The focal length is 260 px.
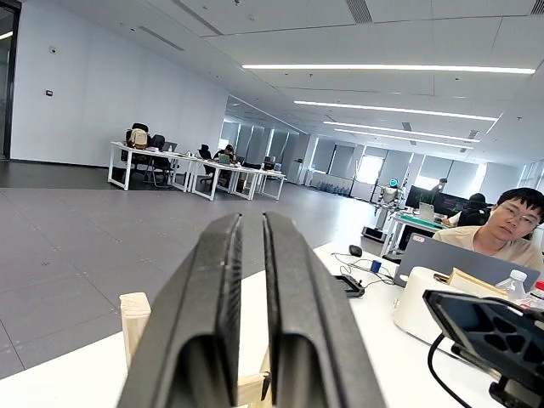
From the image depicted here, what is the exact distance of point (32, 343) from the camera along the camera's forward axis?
112.4cm

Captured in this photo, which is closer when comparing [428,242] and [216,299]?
[216,299]

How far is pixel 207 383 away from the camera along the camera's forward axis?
6.3cm

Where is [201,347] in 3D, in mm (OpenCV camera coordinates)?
(-15, 32, 61)

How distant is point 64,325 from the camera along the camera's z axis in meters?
1.270

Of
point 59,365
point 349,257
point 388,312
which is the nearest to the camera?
point 59,365

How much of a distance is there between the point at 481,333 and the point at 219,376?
0.201 m

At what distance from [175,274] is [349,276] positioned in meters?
0.929

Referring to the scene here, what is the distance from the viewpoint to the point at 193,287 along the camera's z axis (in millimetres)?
66

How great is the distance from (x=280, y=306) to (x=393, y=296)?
100.1cm

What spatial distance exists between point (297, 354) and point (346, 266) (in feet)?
3.546

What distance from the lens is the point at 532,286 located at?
0.793 meters

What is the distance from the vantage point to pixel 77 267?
5.744 feet

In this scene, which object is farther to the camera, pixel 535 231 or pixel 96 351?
pixel 535 231

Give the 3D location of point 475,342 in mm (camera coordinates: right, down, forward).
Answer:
(141, 89, 174)

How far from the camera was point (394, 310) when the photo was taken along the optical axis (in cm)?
76.8

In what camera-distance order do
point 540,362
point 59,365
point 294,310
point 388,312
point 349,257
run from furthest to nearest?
1. point 349,257
2. point 388,312
3. point 59,365
4. point 540,362
5. point 294,310

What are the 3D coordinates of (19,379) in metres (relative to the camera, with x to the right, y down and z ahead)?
(-0.330, 0.223, 0.332)

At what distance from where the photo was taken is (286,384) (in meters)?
0.064

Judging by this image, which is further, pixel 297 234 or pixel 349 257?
pixel 349 257

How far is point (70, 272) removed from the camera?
66.20 inches

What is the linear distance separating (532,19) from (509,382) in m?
3.035

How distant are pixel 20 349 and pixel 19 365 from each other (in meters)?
0.085
